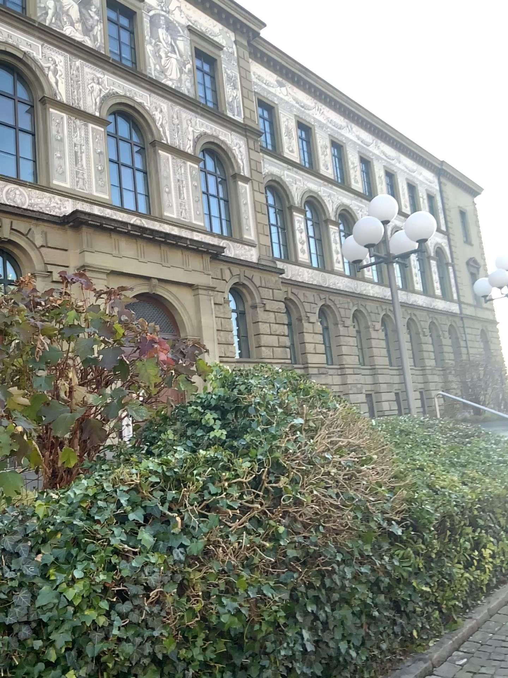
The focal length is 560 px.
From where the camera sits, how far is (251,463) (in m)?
3.03

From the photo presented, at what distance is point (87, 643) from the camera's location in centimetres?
208

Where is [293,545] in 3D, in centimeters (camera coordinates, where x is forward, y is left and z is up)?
(310, -23, -118)

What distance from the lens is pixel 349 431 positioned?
404 cm

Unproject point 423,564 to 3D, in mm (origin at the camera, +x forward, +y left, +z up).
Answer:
(4098, -1242, -1692)

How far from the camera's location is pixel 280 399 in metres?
3.77

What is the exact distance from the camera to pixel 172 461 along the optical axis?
274 centimetres

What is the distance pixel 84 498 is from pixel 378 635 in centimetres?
209

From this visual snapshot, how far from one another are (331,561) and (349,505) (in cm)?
36

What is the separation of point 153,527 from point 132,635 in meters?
0.42

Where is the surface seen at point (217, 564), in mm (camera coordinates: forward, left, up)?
(2631, 168, -1086)

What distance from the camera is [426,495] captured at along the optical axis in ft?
14.5

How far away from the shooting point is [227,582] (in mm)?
2613

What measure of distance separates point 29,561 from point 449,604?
124 inches

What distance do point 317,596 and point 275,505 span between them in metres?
0.53

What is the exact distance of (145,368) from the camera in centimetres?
346

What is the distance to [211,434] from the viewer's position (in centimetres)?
309
